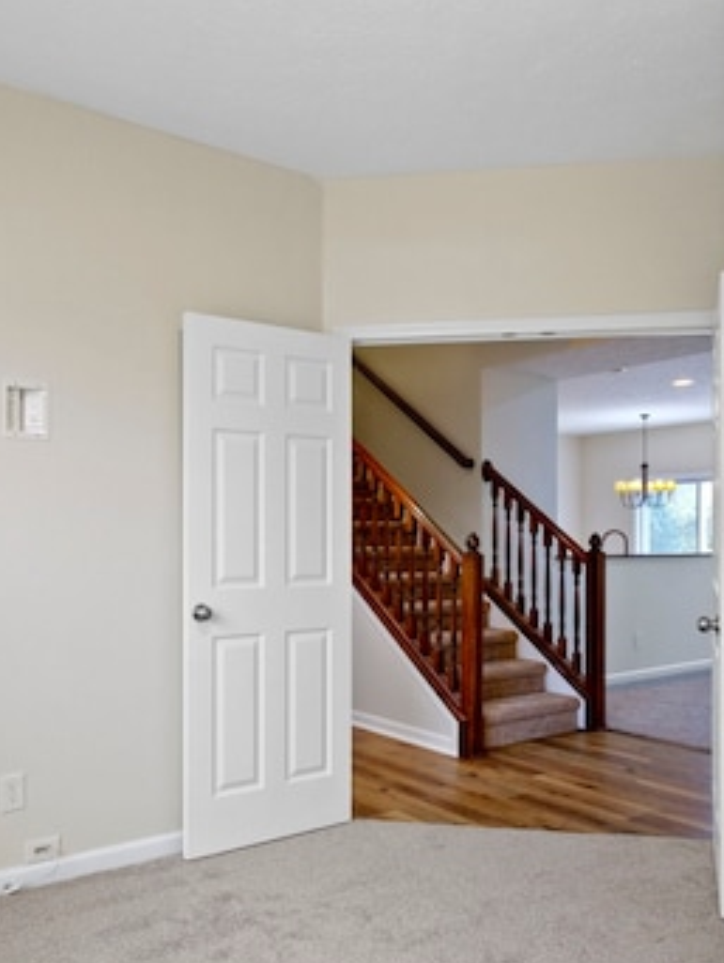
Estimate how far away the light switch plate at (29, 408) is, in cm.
304.6
